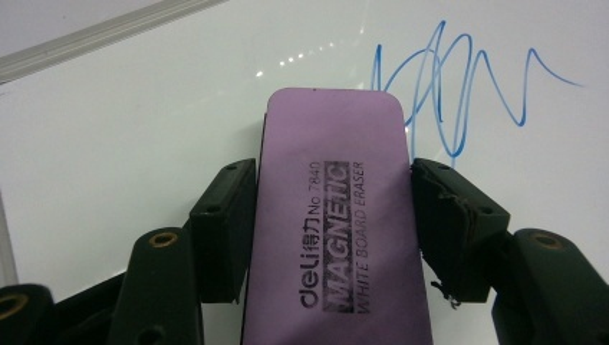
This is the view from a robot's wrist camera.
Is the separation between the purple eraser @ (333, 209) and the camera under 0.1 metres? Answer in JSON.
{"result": true}
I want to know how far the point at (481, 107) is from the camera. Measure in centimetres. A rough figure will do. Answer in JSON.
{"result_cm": 15}
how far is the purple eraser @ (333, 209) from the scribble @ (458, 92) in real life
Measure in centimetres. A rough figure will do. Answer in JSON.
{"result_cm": 11}
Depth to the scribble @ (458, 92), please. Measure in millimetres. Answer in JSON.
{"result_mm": 156}
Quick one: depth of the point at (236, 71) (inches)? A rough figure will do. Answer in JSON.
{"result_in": 6}
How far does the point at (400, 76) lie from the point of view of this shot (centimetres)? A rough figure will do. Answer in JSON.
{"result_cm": 16}
